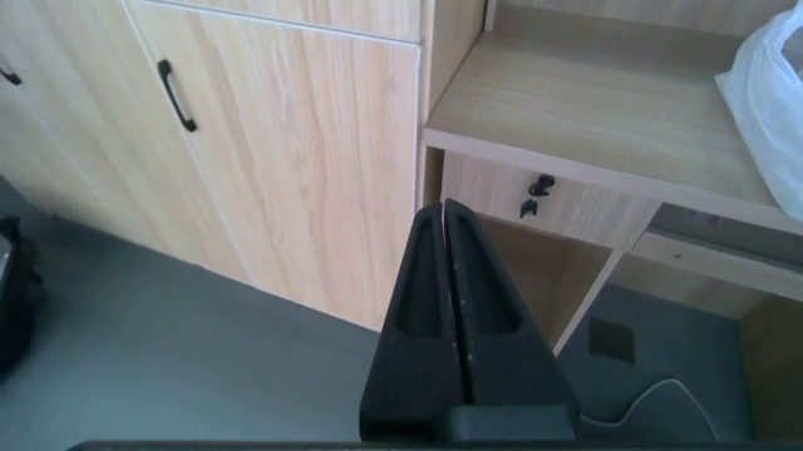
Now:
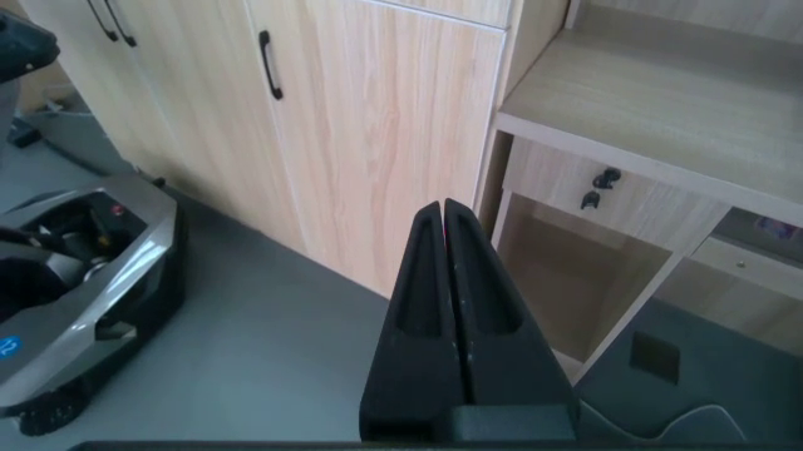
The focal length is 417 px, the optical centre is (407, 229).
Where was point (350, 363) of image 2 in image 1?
[312, 395]
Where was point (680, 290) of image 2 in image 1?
[628, 271]
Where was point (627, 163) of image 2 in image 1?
[560, 169]
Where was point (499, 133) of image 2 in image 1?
[429, 149]
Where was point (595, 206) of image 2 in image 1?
[534, 213]
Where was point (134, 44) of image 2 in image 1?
[19, 82]
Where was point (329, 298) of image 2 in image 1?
[282, 328]
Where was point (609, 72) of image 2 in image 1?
[532, 74]
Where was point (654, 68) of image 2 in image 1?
[575, 66]
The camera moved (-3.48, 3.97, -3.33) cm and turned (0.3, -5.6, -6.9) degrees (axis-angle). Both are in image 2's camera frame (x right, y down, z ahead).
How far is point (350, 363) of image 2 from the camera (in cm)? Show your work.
Same point in image 1: (312, 395)
Lens distortion: small
Without the rotation = (312, 395) rotated by (-0.3, 5.6, 6.9) degrees = (335, 384)
Shift in y = 384 − 363 = 21 px
Pixels from centre = 384 − 229 = 155 px
Depth = (focal length × move down − pixels from centre × move ahead) / shift = (417 × 3.97 − 155 × (-3.33)) / 21 = (1655.49 − (-516.15)) / 21 = 2171.64 / 21 = 103.4 cm
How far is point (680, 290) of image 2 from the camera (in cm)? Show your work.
Same point in image 1: (628, 271)
Lens distortion: small
Without the rotation = (628, 271) rotated by (-0.3, 5.6, 6.9) degrees = (676, 306)
Shift in y = 306 − 290 = 16 px
Pixels from centre = 306 − 229 = 77 px
Depth = (focal length × move down − pixels from centre × move ahead) / shift = (417 × 3.97 − 77 × (-3.33)) / 16 = (1655.49 − (-256.41)) / 16 = 1911.9 / 16 = 119.5 cm
